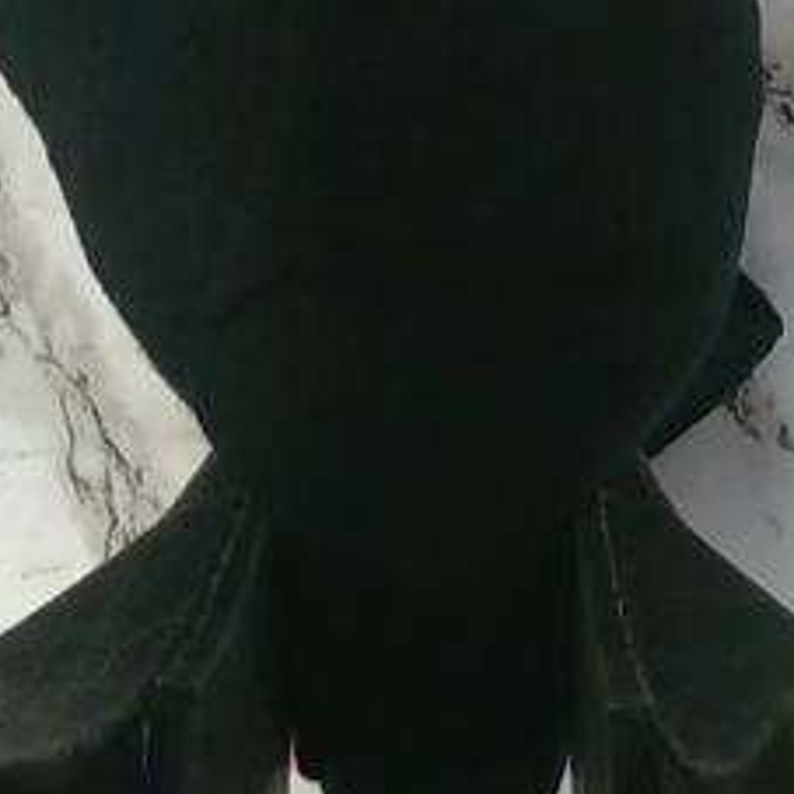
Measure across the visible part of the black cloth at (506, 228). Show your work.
Actual span ≈ 5.2 cm
Endpoints: (176, 384), (755, 112)
Span in pixels = √((755 − 176)² + (384 − 112)²) = 640 px
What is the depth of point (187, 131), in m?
0.11
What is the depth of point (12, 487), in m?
0.18
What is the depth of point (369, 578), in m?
0.10
